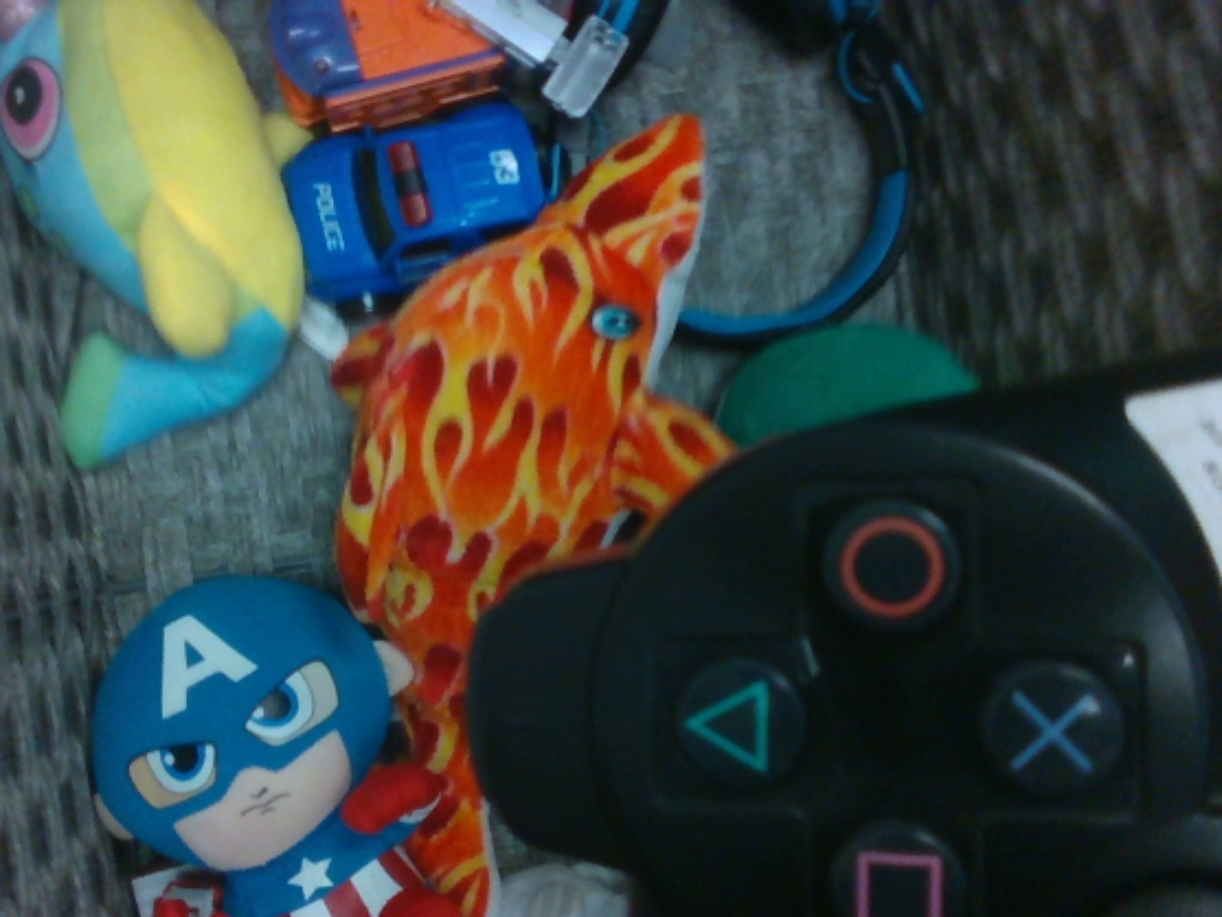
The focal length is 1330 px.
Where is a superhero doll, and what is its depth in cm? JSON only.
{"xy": [270, 823], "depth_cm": 42.2}
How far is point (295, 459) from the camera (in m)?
0.52
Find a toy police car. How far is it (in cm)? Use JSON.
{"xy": [413, 198], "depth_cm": 48.5}
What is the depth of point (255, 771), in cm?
41.8
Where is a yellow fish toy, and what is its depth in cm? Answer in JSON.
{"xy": [172, 198], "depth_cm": 45.1}
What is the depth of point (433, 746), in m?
0.48
